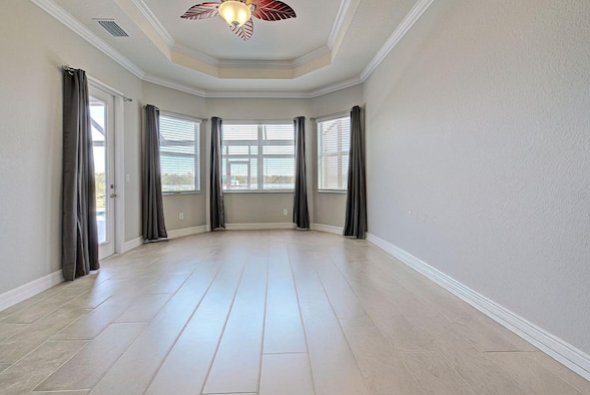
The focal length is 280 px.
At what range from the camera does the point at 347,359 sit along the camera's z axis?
1.59 metres

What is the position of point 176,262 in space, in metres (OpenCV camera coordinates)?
(-1.50, 0.82, 3.56)

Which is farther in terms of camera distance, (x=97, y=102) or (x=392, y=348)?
(x=97, y=102)

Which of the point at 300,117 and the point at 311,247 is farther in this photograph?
the point at 300,117

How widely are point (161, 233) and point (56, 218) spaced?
6.78ft

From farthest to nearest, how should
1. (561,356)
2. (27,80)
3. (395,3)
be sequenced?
(395,3)
(27,80)
(561,356)

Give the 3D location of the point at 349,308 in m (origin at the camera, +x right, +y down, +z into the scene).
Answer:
(0.42, 0.86, 2.24)

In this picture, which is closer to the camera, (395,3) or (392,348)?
(392,348)

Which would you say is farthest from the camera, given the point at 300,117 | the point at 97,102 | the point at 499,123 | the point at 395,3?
the point at 300,117

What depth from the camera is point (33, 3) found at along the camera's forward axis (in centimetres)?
256

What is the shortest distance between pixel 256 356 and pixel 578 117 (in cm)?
214

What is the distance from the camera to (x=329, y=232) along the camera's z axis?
5694 mm

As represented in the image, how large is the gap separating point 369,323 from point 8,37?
3695 mm

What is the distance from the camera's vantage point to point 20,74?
2436 mm

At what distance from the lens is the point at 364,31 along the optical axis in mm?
3519

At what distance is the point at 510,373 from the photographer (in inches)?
58.3

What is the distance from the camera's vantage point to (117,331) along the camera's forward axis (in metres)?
1.89

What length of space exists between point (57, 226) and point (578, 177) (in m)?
4.17

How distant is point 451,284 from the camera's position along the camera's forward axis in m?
2.58

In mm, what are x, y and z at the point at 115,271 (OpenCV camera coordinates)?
(-2083, 854, 3245)

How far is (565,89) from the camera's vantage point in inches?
62.1

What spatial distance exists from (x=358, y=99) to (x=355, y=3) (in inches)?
85.0

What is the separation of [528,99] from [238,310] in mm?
2427
